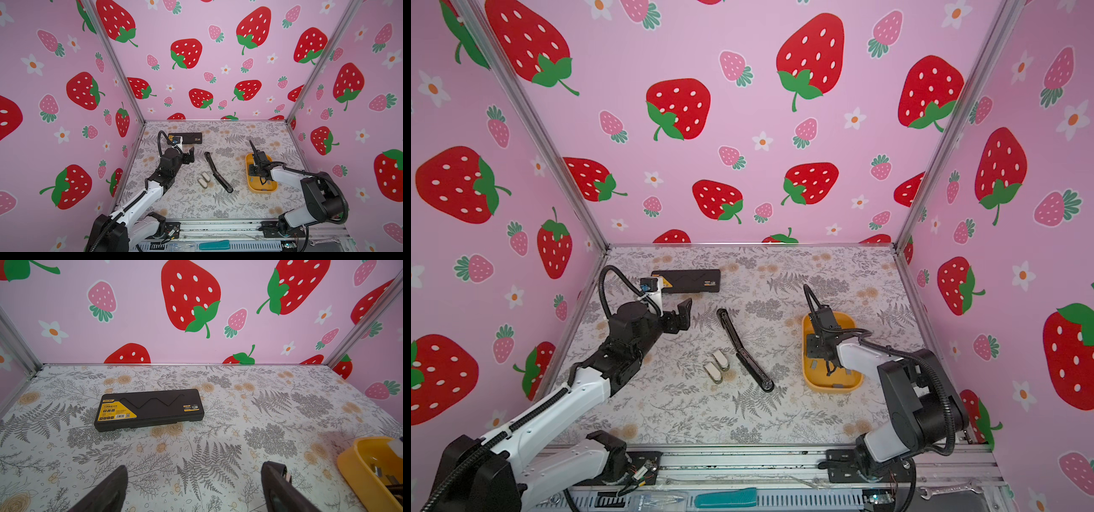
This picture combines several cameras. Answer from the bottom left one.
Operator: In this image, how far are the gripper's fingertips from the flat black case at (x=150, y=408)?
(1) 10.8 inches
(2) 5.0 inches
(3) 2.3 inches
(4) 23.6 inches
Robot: (1) 10.8 inches
